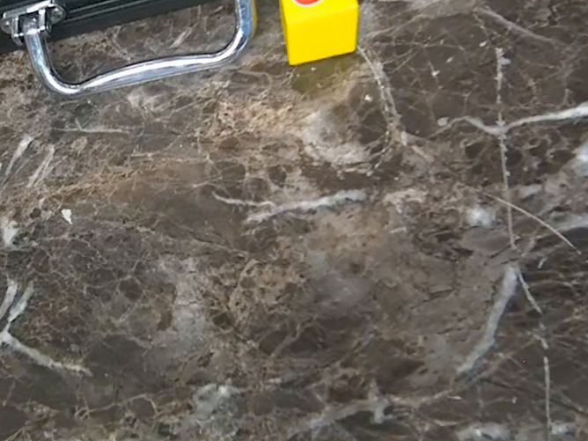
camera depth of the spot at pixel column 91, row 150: 0.26 m
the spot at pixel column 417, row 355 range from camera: 0.23 m
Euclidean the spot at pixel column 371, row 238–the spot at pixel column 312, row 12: 0.09 m
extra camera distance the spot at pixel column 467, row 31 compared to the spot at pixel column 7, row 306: 0.04 m
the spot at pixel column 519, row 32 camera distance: 0.28 m
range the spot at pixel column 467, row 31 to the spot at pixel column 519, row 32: 0.02 m
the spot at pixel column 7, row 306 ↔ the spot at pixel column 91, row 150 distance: 0.08 m
